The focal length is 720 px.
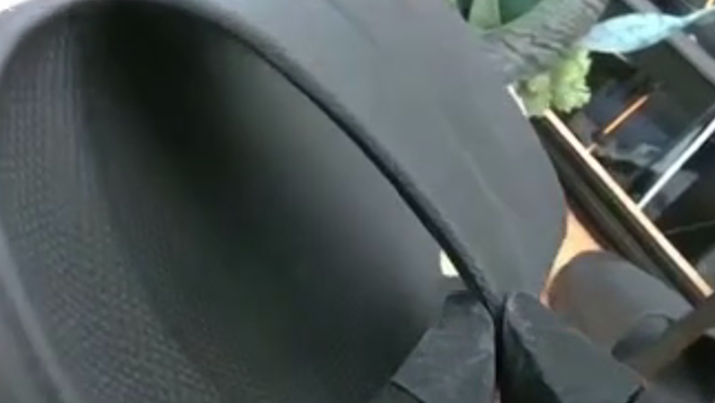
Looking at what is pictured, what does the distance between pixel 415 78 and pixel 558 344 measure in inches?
2.58

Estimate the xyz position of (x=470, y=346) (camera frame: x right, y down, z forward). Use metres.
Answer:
(0.013, 0.017, 0.084)

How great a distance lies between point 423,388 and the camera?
0.073 m

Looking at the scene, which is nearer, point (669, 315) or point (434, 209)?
point (434, 209)

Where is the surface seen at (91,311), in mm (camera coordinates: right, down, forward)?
(-42, 18, 117)

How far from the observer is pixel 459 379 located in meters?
0.075

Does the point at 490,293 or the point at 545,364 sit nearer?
the point at 545,364

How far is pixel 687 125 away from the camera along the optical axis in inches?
33.93

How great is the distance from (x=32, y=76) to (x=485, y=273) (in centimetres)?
7.9

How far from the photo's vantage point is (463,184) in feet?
0.411

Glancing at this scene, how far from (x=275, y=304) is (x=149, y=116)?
4.3cm

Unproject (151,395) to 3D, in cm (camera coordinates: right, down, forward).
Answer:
(-3.3, 3.1, 11.7)

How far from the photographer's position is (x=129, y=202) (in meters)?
0.132

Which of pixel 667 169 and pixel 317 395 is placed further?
pixel 667 169

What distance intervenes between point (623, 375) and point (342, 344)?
0.074 m

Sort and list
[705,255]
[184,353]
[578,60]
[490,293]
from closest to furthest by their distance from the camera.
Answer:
1. [490,293]
2. [184,353]
3. [578,60]
4. [705,255]

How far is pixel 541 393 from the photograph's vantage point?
0.232 ft

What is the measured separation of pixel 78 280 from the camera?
0.118m

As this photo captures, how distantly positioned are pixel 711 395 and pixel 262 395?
0.362 meters

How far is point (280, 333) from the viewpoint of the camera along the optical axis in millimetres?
139

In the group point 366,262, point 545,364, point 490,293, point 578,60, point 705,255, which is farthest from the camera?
point 705,255

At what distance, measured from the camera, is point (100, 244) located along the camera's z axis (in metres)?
0.124

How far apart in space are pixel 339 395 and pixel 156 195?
51 mm
